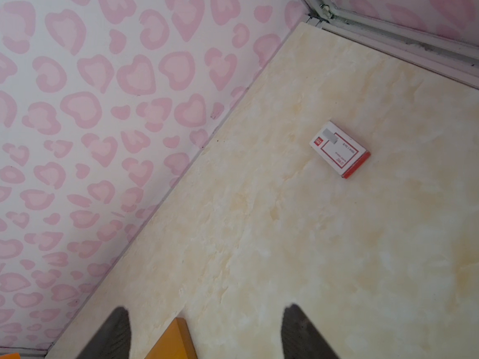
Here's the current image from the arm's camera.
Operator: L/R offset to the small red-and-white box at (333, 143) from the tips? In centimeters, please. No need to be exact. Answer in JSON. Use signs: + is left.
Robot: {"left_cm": -17}
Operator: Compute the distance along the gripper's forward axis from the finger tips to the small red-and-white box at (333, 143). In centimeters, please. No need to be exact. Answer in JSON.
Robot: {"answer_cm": 27}
